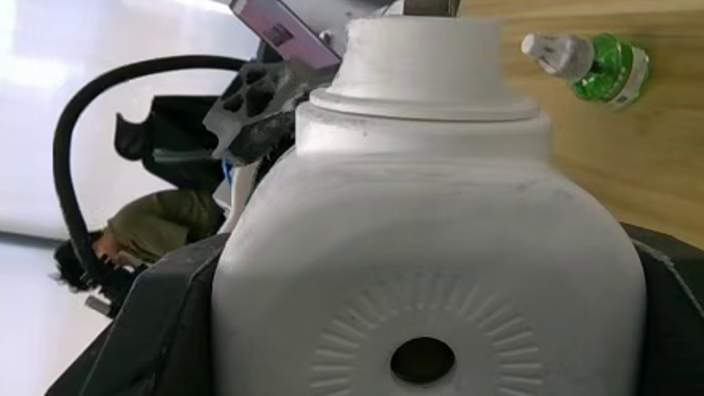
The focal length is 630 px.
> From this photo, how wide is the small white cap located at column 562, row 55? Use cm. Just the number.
2.4
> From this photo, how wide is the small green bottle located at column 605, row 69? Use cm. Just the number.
3.6
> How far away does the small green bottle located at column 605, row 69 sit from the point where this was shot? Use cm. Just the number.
39.2
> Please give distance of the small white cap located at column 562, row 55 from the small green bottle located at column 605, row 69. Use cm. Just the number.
3.5
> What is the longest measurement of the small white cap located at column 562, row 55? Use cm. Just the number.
3.7
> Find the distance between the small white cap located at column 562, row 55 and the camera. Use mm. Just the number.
379
